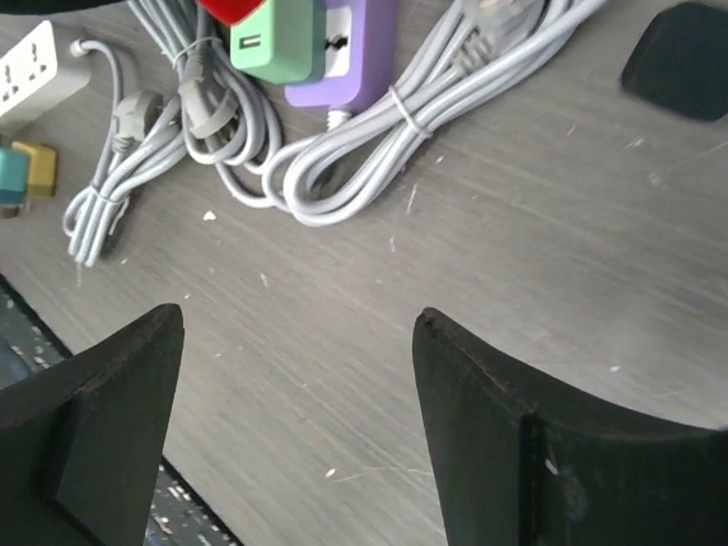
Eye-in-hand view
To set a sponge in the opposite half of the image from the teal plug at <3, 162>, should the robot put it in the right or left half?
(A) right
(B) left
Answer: A
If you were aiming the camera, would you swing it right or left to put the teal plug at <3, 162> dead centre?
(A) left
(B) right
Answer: A
